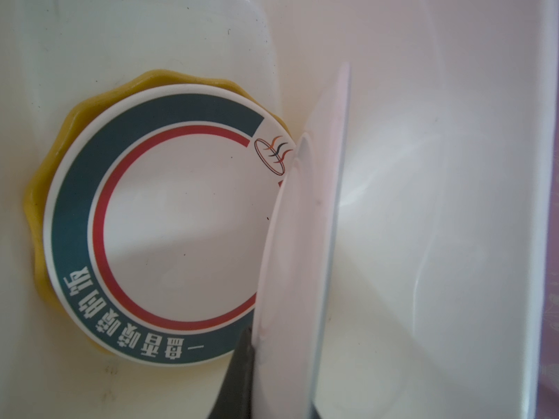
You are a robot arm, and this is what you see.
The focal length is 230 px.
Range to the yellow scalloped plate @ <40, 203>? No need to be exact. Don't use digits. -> Thirteen centimetres.
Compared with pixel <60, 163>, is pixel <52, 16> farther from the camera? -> Yes.
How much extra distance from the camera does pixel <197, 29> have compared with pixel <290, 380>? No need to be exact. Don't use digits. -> Twelve centimetres.
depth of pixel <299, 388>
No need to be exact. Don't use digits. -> Six centimetres.
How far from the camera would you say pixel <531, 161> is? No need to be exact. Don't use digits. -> Eleven centimetres.
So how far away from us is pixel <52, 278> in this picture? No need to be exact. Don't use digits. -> Twelve centimetres.
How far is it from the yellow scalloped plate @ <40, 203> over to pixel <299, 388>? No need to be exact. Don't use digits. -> Sixteen centimetres.
